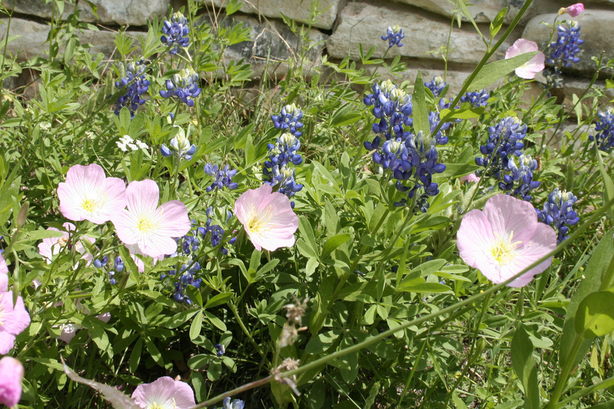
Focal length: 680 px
How wide is the pink primrose flower seen at (505, 240) from the gripper's point of view? Report lengths in centimeters. Number only. 6.4
Give me the depth of the pink primrose flower seen at (505, 240). Report lengths in centimeters. Number only. 51.1
